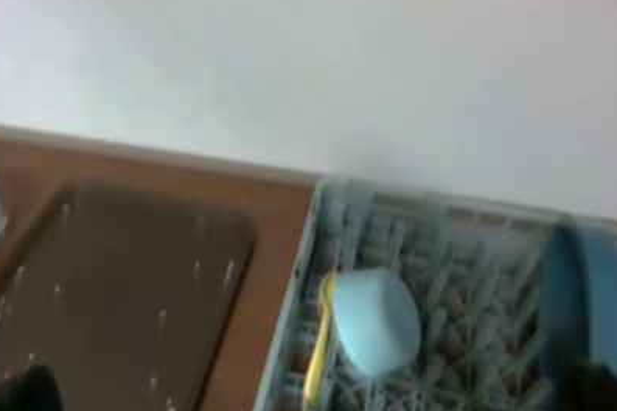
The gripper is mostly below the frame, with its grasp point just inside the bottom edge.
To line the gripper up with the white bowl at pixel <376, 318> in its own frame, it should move 7.4 centimetres right and 22.1 centimetres down.
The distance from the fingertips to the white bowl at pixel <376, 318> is 41.0 centimetres.
